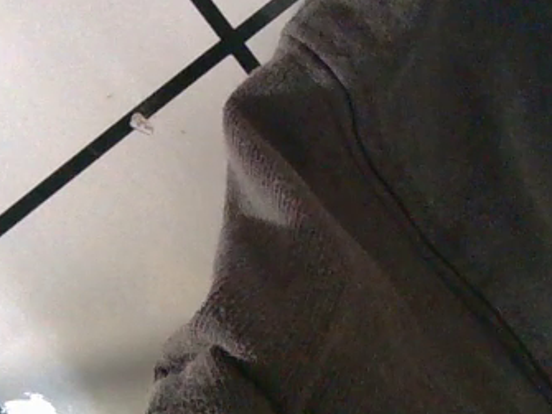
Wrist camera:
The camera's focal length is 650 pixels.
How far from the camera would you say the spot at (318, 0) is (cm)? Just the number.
14.1
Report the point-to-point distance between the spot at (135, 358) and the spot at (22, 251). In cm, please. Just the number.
3.7
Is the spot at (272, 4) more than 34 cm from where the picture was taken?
nope
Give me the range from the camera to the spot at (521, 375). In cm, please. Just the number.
15.3
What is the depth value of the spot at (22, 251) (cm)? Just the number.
15.1
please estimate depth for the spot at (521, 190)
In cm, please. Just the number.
15.6
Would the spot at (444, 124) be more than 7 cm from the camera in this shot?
yep
